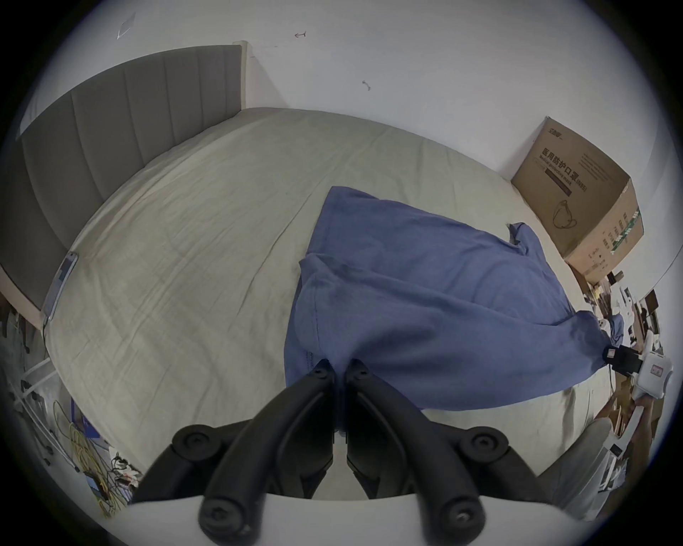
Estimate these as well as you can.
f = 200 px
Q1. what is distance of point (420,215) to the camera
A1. 31.4 centimeters

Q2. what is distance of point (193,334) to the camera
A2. 16.3 centimeters

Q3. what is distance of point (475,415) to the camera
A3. 16.0 centimeters

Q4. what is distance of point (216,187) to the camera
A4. 29.6 centimeters

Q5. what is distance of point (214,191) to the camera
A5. 28.8 centimeters

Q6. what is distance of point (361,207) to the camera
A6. 30.4 centimeters

